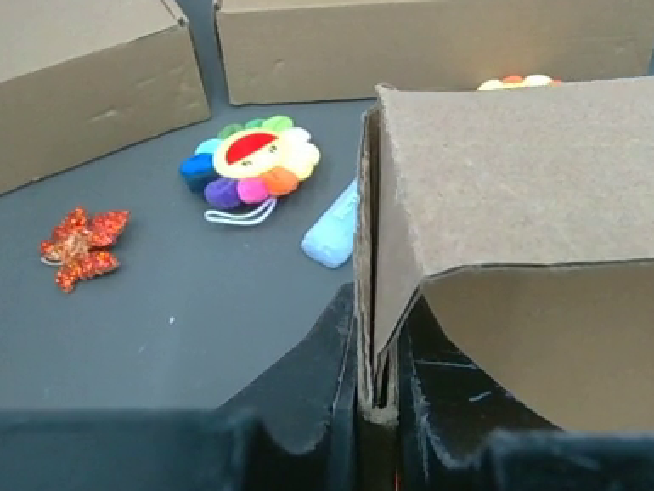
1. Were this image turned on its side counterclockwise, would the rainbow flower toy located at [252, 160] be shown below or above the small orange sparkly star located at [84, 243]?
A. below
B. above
B
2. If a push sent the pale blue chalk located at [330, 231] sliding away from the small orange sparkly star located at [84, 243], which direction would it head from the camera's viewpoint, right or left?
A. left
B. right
B
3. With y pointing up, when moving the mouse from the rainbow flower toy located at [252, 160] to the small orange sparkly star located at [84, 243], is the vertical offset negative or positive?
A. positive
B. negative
B
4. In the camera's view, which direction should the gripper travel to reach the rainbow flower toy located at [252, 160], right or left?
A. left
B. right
A
